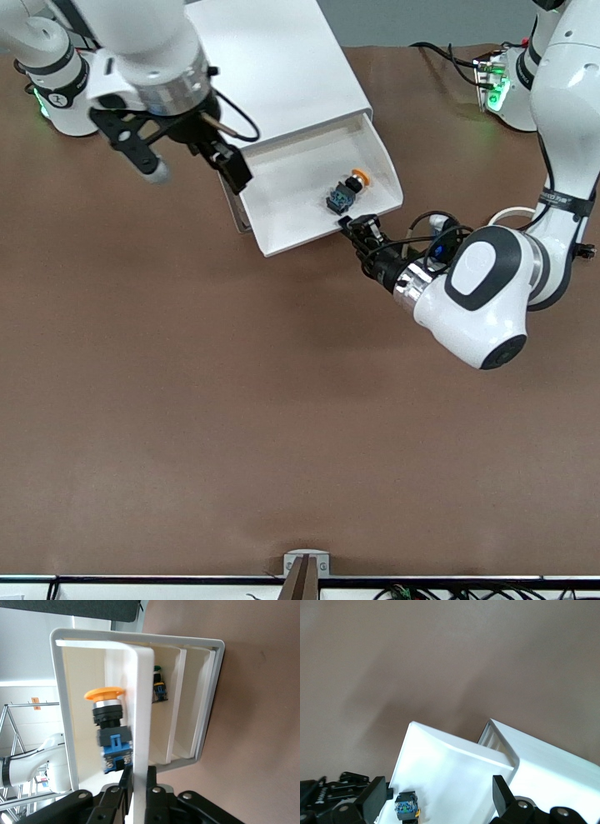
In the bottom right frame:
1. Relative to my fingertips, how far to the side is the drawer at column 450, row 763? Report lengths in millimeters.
11 millimeters to the right
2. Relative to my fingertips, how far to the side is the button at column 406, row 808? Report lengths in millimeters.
67 millimeters to the left
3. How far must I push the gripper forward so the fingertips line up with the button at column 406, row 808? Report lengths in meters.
0.14 meters
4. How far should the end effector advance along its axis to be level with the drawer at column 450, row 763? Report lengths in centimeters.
15 centimeters
